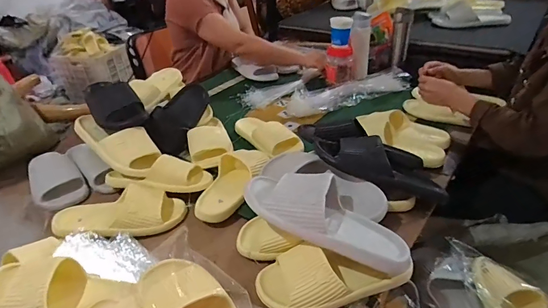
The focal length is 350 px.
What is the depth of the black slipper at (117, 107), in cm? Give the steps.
Edge pixels: (101, 82), (127, 128)
Physical size parallel to the image plane ≈ 13.4 cm
Size in pixels = sqrt((127 - 101)^2 + (128 - 82)^2) = 53 px
Distance from the camera = focal length * physical size / size in pixels = 350 * 13.4 / 53 = 88.5 cm
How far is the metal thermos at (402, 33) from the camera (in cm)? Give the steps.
Edge pixels: (402, 7), (399, 66)
Physical size parallel to the image plane ≈ 21.2 cm
Size in pixels = sqrt((402 - 399)^2 + (66 - 7)^2) = 59 px
Distance from the camera = focal length * physical size / size in pixels = 350 * 21.2 / 59 = 125.8 cm
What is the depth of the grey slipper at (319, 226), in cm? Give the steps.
Edge pixels: (248, 182), (410, 258)
Physical size parallel to the image plane ≈ 29.5 cm
Size in pixels = sqrt((410 - 248)^2 + (258 - 182)^2) = 179 px
Distance from the camera = focal length * physical size / size in pixels = 350 * 29.5 / 179 = 57.7 cm
